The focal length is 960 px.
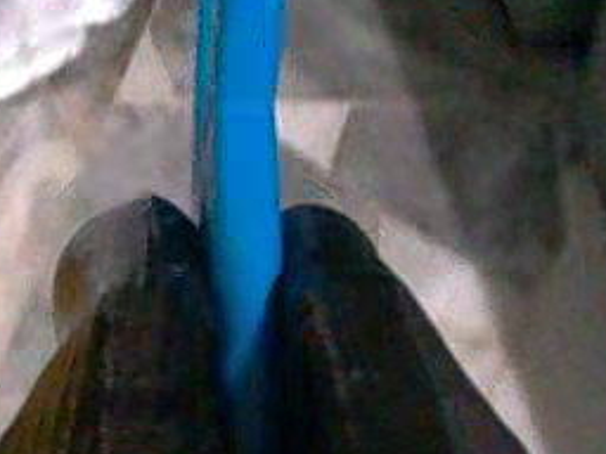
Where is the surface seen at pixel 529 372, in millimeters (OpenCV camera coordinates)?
(184, 122, 837)

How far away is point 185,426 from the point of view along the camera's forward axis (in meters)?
0.063

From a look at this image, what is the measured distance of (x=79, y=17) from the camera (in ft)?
2.731

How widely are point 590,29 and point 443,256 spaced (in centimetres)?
25.2

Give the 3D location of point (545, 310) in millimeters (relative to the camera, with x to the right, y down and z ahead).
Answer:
(205, 73, 869)

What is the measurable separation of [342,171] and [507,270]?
0.571 ft

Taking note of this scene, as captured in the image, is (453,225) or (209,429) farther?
(453,225)

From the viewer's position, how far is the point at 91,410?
6.3cm

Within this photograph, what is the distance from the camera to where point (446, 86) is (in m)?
0.995

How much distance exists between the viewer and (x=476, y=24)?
3.438 feet

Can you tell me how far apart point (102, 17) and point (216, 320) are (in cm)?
82.5

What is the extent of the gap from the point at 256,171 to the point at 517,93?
3.112 feet

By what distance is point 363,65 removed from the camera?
100.4 centimetres

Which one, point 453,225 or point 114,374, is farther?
point 453,225

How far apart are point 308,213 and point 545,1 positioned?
3.056ft

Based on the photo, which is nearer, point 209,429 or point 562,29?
point 209,429

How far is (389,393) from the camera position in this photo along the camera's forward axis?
67 mm

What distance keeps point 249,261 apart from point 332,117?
2.918 ft

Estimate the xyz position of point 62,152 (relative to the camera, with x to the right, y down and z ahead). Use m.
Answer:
(-0.235, -0.072, 0.914)

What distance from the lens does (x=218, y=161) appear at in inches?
3.19

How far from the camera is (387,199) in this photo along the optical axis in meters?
0.913
